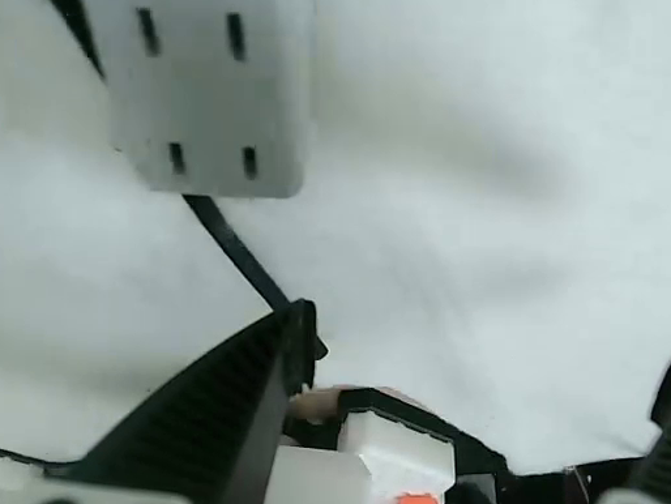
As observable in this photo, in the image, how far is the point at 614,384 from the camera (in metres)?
0.196

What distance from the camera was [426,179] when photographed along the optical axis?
0.428 feet

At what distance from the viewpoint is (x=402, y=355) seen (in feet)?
0.660

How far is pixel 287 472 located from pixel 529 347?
10.6 cm

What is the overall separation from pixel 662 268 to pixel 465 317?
5.5cm

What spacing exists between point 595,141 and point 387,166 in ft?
0.140

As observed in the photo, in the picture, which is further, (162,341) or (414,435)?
(414,435)

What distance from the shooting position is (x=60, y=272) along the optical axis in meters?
0.180

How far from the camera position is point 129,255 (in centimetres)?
16.9

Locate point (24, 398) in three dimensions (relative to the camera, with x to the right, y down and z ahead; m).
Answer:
(-0.137, 0.065, 0.265)

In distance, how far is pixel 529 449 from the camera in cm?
24.8

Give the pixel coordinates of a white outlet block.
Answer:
(209, 63)

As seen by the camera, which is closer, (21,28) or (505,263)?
(21,28)

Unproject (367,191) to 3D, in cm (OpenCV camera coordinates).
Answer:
(0.7, -1.4, 13.6)

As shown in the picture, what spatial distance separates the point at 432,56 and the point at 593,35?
0.088ft

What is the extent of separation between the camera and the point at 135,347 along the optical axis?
0.703 ft

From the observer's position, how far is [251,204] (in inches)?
5.69

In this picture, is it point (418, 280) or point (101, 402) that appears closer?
point (418, 280)
